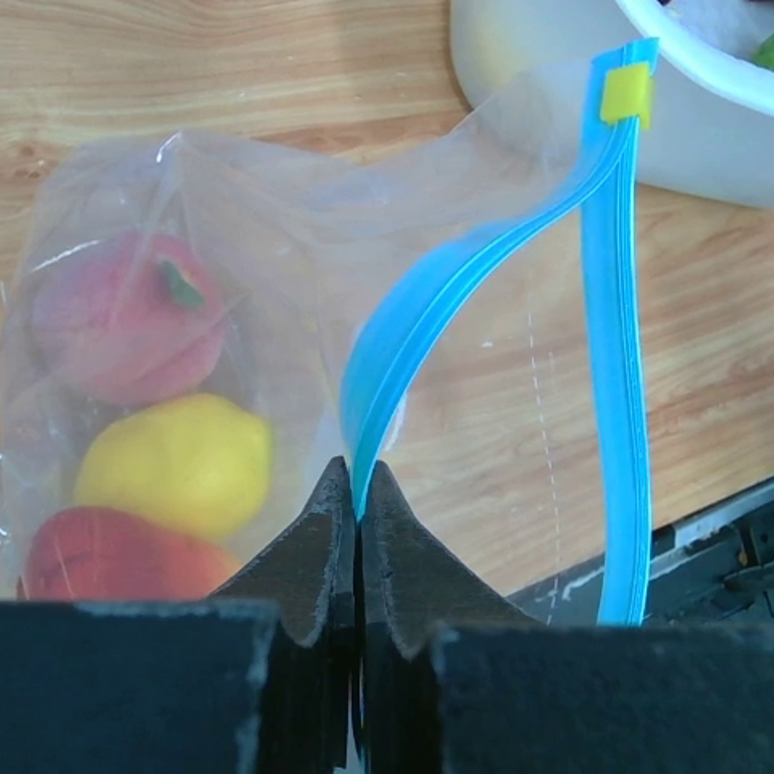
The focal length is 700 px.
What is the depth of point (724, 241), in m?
0.47
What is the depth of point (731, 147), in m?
0.35
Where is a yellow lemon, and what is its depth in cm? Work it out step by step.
Position in the image: (174, 468)
Edges: (97, 437), (270, 482)
Span in pixels = √((270 - 97)² + (482 - 437)²) = 179 px
Actual span ≈ 7.4 cm
Distance = focal length · actual span / span in pixels = 700 · 7.4 / 179 = 28.9 cm
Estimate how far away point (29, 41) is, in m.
0.32
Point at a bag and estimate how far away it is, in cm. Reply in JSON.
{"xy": [241, 262], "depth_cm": 33.5}
